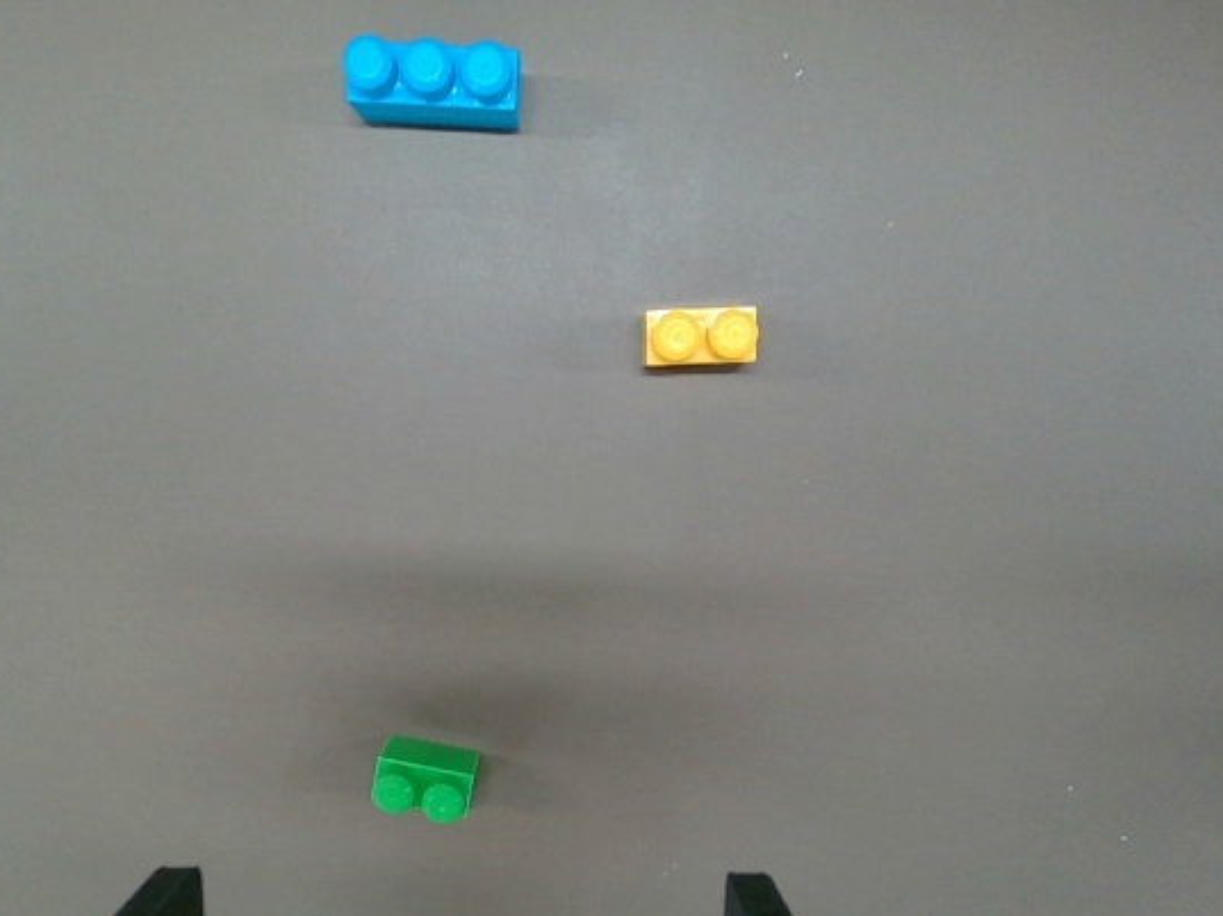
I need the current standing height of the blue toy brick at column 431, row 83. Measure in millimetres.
It's 51 mm tall.
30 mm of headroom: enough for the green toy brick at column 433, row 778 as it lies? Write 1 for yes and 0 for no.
0
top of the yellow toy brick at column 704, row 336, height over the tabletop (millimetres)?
Its top is 48 mm up.
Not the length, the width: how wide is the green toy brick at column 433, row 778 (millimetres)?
About 41 mm.
